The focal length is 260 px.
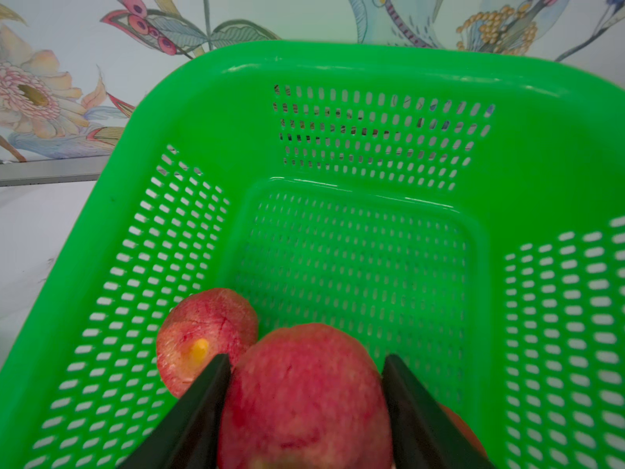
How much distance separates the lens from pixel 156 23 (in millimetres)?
162

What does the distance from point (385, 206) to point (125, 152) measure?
0.177 metres

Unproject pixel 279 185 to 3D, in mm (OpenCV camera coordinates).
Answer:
(-28, -40, 224)

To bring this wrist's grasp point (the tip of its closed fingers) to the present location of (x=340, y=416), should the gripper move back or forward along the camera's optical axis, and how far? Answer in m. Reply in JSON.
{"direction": "back", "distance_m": 0.027}

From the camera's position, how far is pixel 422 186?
0.198m

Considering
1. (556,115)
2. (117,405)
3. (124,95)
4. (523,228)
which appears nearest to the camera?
(556,115)

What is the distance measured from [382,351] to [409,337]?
0.021 metres

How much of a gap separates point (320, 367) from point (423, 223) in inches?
6.29

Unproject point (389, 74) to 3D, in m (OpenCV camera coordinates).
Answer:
(0.041, -0.080, 0.139)

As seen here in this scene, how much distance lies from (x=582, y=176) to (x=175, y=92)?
224mm

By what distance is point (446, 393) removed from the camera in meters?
0.172

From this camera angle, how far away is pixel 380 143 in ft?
0.577

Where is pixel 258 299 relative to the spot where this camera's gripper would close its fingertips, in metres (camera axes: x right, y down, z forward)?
(-0.040, -0.002, 0.103)

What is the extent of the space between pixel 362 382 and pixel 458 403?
13.3cm

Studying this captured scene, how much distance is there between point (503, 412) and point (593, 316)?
0.231 ft

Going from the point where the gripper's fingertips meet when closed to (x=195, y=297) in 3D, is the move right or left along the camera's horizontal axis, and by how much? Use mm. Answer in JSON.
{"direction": "left", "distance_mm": 70}

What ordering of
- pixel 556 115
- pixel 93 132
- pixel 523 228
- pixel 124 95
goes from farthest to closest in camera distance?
pixel 93 132
pixel 124 95
pixel 523 228
pixel 556 115

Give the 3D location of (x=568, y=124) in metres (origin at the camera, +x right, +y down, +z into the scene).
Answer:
(0.123, -0.049, 0.127)

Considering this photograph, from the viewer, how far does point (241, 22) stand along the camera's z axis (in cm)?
16.0

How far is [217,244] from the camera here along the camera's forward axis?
0.204m

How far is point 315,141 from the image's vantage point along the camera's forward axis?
7.34 inches

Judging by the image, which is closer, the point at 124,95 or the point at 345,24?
the point at 345,24

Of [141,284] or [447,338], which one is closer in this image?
[141,284]

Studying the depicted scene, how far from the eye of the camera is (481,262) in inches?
7.62

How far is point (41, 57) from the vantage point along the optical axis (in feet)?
0.605

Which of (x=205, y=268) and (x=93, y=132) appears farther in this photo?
(x=93, y=132)

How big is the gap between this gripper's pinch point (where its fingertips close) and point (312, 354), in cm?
2.4
